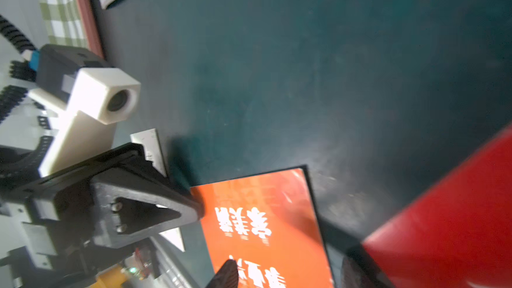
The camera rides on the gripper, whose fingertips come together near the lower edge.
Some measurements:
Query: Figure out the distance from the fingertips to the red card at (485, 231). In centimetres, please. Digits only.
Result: 7.8
